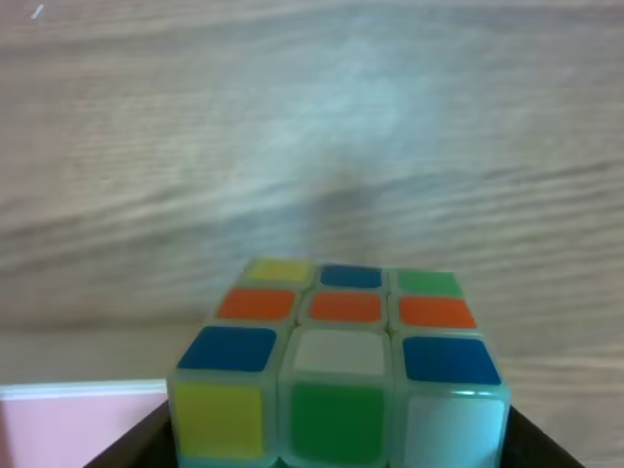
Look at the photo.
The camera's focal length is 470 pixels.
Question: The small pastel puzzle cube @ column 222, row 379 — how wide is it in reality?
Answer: 0.7 inches

